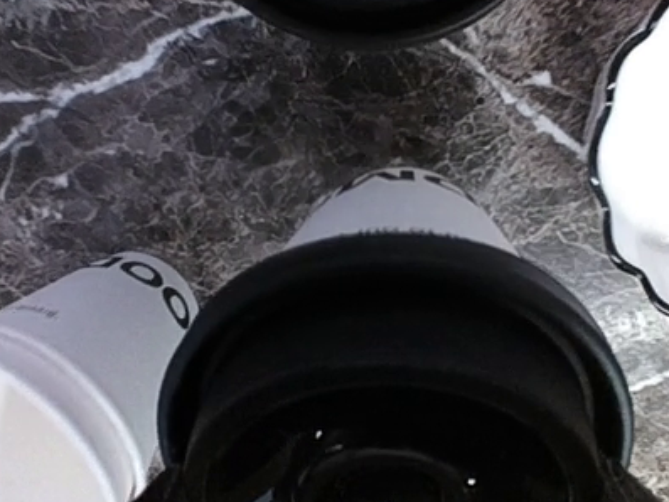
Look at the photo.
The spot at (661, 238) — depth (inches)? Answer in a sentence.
The spot at (661, 238) is at a depth of 8.9 inches.
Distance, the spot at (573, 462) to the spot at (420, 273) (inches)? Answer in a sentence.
The direct distance between the spot at (573, 462) and the spot at (420, 273) works out to 1.5 inches.
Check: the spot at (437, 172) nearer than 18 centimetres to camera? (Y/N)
N
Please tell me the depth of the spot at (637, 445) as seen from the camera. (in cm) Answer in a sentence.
The camera sees the spot at (637, 445) at a depth of 27.3 centimetres.
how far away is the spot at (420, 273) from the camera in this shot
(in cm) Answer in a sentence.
From the lens, the spot at (420, 273) is about 8.5 centimetres away.
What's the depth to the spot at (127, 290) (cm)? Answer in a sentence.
Measured from the camera, the spot at (127, 290) is 21.8 centimetres away.
